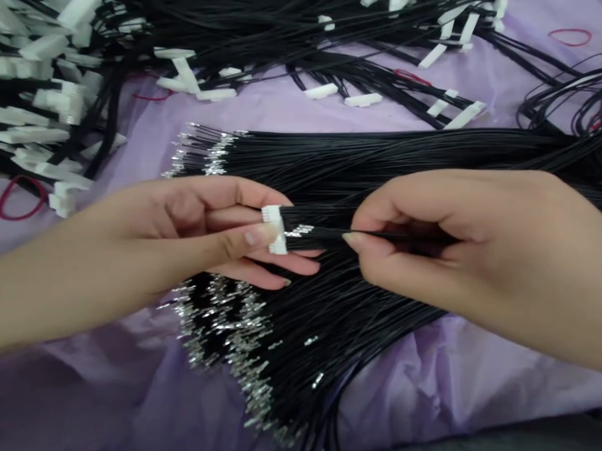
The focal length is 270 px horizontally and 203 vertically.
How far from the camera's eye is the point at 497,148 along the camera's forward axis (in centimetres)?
16.3

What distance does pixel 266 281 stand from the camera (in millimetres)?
135

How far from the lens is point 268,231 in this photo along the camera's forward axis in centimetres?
12.5

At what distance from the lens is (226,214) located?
0.431 ft

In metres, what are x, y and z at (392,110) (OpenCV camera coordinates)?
(0.077, -0.128, 0.205)

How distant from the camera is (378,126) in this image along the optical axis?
19.6 cm

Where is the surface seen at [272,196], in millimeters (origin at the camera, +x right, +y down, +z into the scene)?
(-14, -20, 133)

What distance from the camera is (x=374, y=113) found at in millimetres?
204

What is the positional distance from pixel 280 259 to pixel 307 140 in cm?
11.5

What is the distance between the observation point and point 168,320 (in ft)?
0.52

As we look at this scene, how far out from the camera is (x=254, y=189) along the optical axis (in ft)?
0.43

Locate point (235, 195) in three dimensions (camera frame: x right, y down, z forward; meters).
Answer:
(-0.032, -0.020, 0.129)

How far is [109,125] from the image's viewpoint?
0.621 feet

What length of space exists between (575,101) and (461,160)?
106 millimetres
